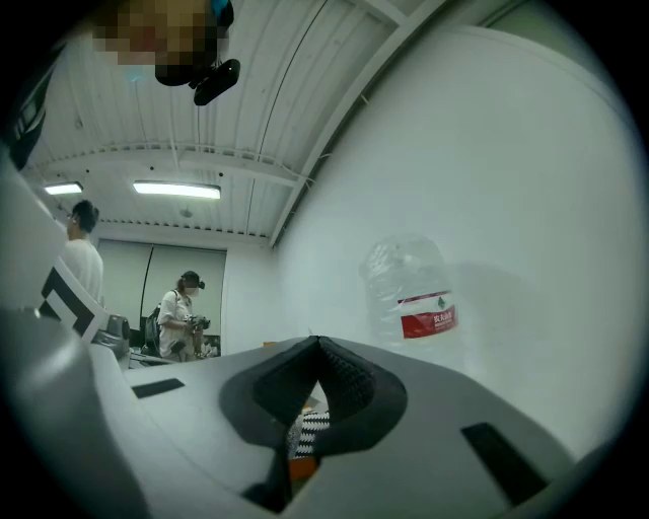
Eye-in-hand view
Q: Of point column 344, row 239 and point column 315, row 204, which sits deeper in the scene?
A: Point column 315, row 204.
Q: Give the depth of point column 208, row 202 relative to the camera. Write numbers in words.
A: Two hundred four centimetres.
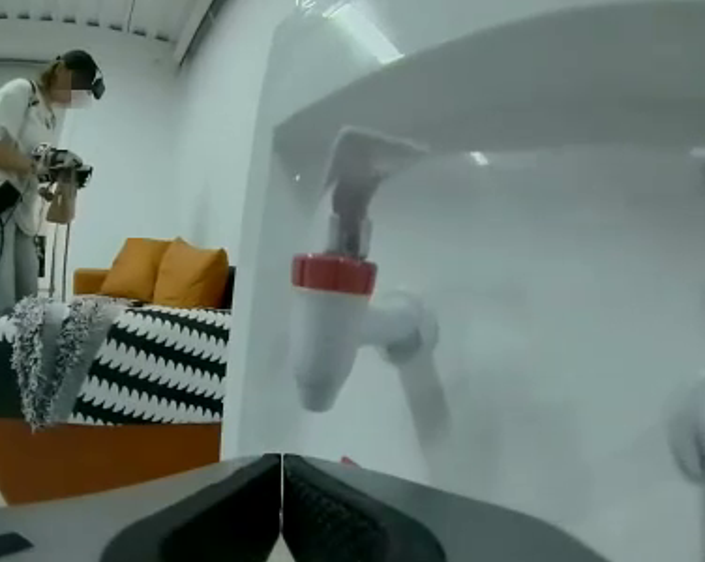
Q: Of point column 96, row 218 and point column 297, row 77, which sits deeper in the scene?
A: Point column 96, row 218.
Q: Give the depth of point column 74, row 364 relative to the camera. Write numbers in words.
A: Twenty-eight centimetres.
